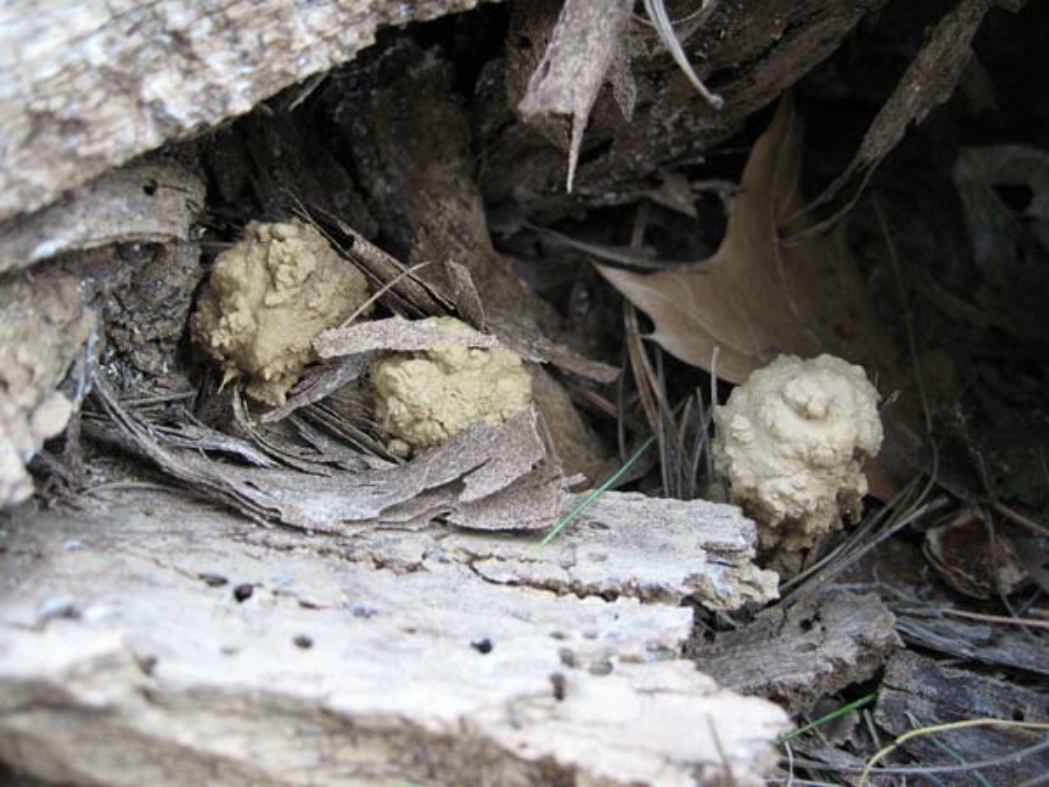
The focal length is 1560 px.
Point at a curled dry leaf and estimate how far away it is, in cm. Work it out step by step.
Position in the image: (777, 294)
Endpoints: (728, 228), (910, 473)
Span in pixels = sqrt((910 - 728)^2 + (473 - 228)^2) = 305 px
True span: about 7.3 cm
Distance from the camera = focal length * true span / span in pixels = 1560 * 7.3 / 305 = 37.3 cm
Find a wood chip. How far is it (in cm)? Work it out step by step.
Position in the image: (395, 338)
Endpoints: (313, 340), (493, 336)
Span in pixels = sqrt((493 - 313)^2 + (340 - 336)^2) = 180 px
True span: about 3.6 cm
Distance from the camera = focal length * true span / span in pixels = 1560 * 3.6 / 180 = 31.2 cm
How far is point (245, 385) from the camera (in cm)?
32.1
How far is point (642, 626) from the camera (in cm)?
27.7
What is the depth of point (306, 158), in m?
0.344
